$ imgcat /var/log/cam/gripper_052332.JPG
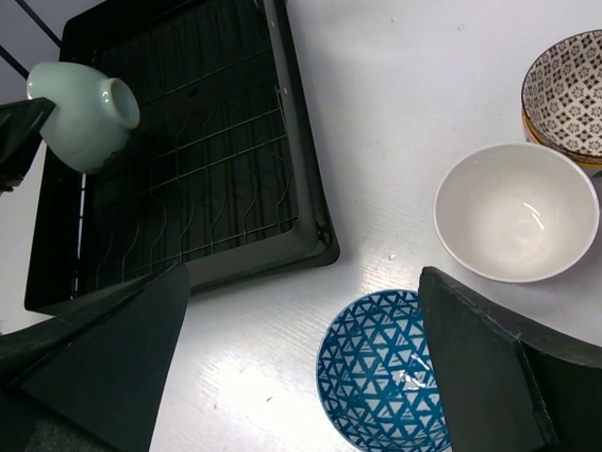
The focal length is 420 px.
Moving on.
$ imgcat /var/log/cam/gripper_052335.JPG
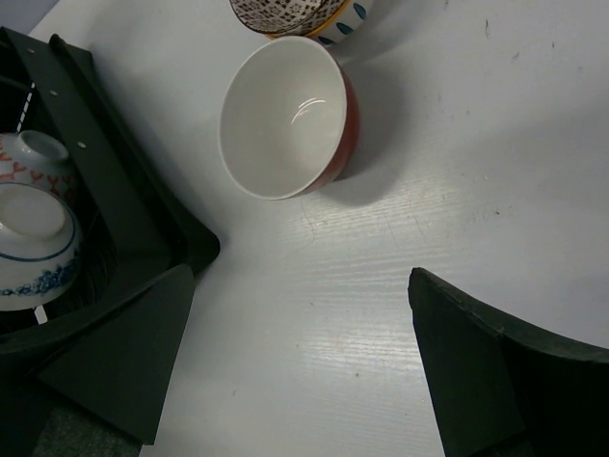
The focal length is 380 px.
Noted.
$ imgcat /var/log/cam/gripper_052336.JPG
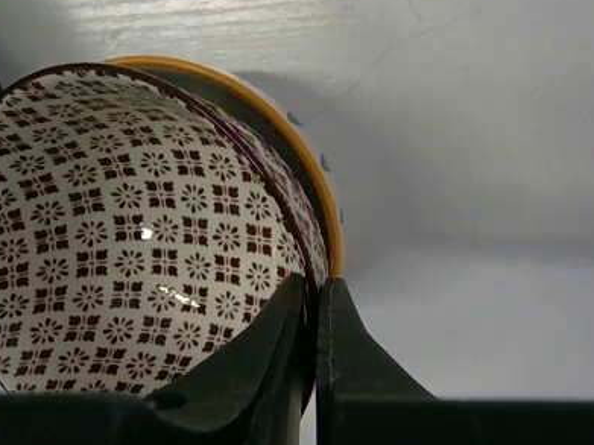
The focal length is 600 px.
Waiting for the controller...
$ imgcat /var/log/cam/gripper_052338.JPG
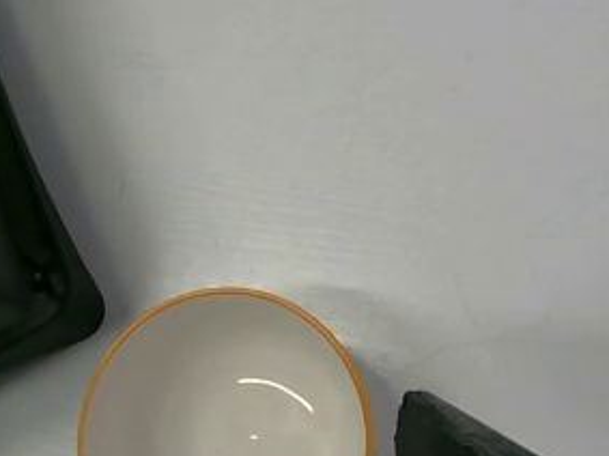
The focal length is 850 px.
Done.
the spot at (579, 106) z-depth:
360mm.
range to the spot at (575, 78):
364mm.
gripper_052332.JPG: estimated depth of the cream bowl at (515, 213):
358mm.
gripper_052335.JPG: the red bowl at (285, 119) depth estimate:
332mm.
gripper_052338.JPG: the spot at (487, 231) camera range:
353mm.
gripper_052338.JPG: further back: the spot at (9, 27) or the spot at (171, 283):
The spot at (9, 27).
